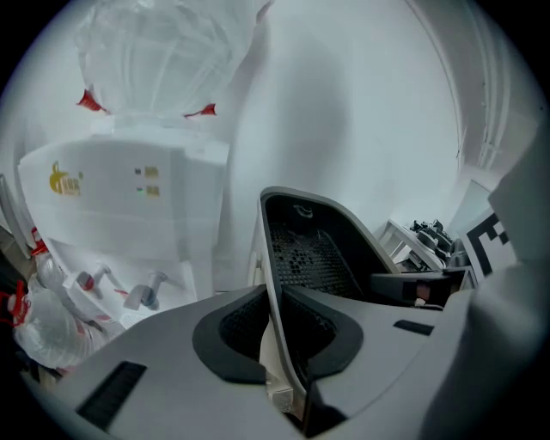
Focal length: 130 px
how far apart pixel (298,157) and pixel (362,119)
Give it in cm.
29 cm
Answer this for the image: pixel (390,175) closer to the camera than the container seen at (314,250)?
no
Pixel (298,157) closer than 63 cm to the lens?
yes
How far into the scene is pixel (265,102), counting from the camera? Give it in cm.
27 cm
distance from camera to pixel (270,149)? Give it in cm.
35 cm
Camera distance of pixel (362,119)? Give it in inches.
13 in
